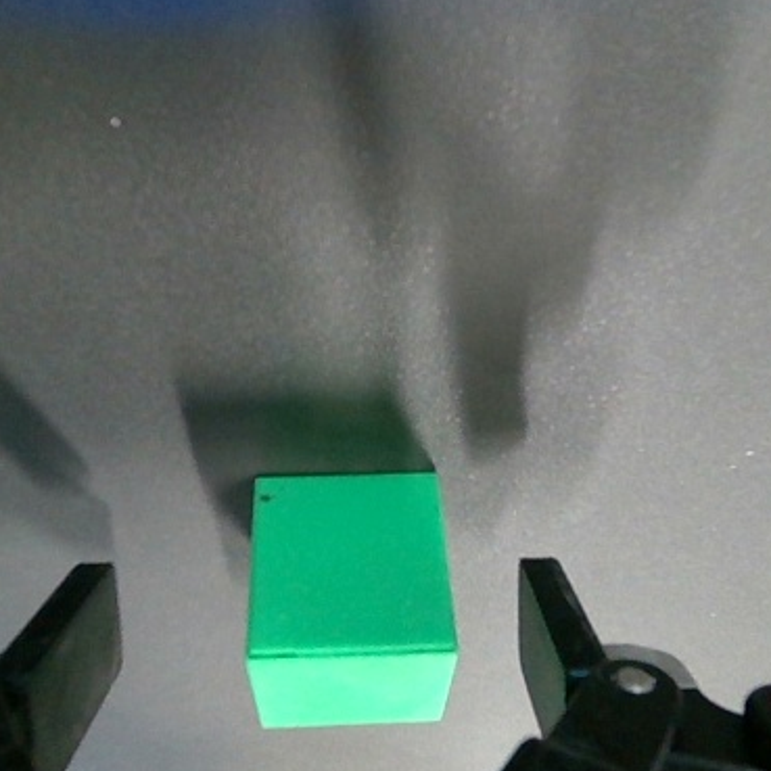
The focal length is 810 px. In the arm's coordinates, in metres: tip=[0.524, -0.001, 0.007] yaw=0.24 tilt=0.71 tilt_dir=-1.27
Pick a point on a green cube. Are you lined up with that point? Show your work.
Green cube: at (349, 592)
Where the gripper would land if lowered vertically: (321, 624)
Offset right in the image ≈ 0.007 m
Offset up in the image ≈ 0.030 m
Image right, in the arm's axes = (cos(yaw), sin(yaw)) = (cos(0.24), sin(0.24)) = (0.971, 0.238)
Image up, in the arm's axes = (-sin(yaw), cos(yaw)) = (-0.238, 0.971)
Move = offset right * image right + offset up * image up = 0.007 * (0.971, 0.238) + 0.030 * (-0.238, 0.971) = (0.000, 0.031) m
Goal = tip + move = (0.524, -0.001) + (0.000, 0.031) = (0.524, 0.030) m
Distance to move = sqrt(0.000^2 + 0.031^2) = 0.031 m
Lined up (within 0.02 m)? 0.031 >= 0.02, so no
